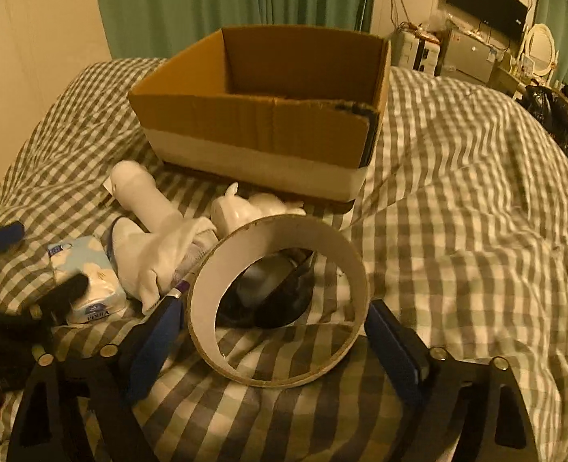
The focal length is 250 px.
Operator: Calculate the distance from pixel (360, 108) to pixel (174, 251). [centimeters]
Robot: ~14.6 centimeters
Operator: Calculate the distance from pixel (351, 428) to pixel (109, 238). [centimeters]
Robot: ~23.1 centimeters
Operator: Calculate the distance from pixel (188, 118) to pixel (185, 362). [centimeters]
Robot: ~17.5 centimeters
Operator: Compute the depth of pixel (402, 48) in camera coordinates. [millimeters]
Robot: ~1218 millimeters
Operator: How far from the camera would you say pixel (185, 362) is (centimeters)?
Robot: ~11.8 centimeters
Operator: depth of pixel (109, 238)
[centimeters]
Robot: ~18.9 centimeters
